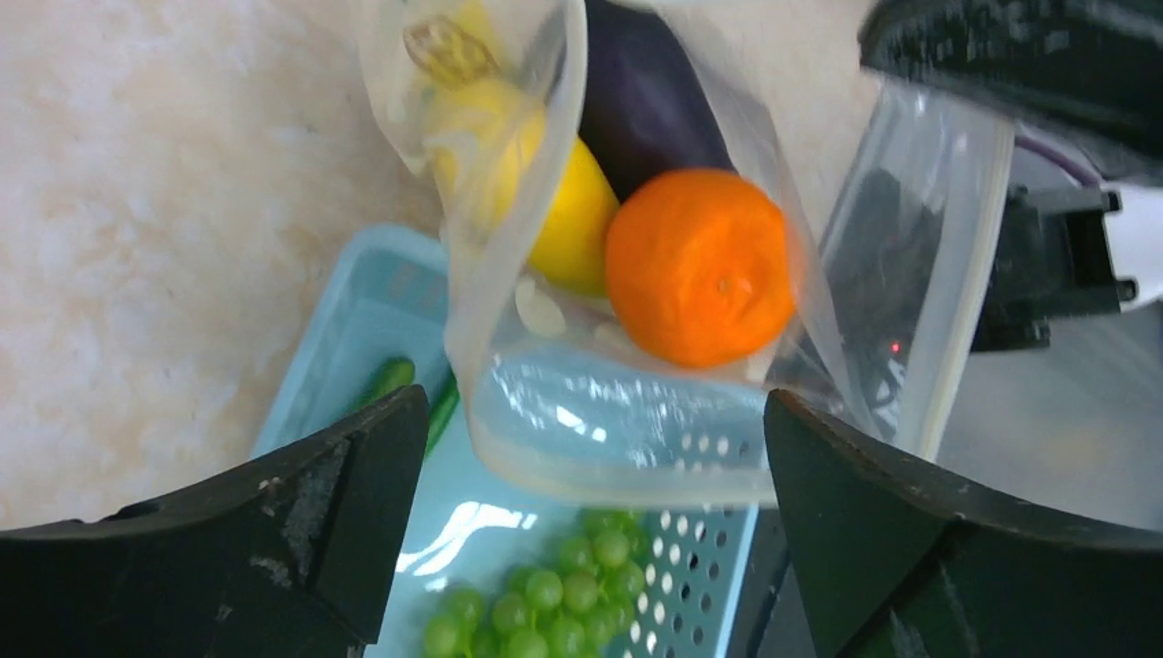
Q1. In a left-right flipped copy of this picture, which side would the orange seen at column 696, row 247 be on relative to the yellow oval fruit seen at column 486, row 117, right or left?
A1. left

Q2. Held up as a printed transparency and seen from its reverse side, which side of the yellow oval fruit seen at column 486, row 117 would the orange seen at column 696, row 247 be on, left or right?
A2. left

Q3. Using top-left origin pixel coordinates, which of the orange seen at column 696, row 247 or the yellow oval fruit seen at column 486, row 117 has the minimum vertical coordinate?
A3. the yellow oval fruit

